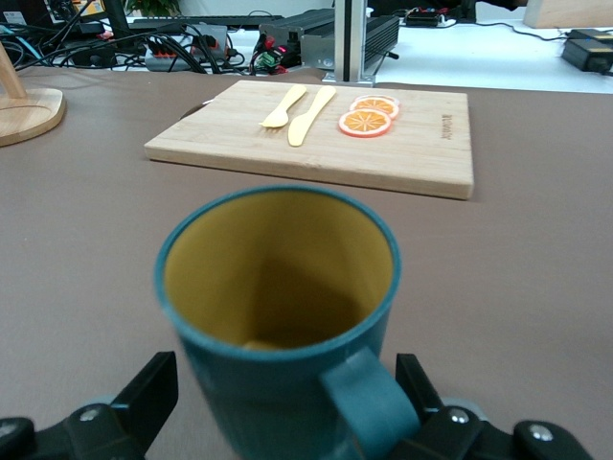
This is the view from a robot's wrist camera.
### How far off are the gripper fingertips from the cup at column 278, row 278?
4.6 centimeters

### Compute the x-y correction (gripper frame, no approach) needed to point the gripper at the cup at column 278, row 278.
left by 0.5 centimeters, then up by 3.8 centimeters

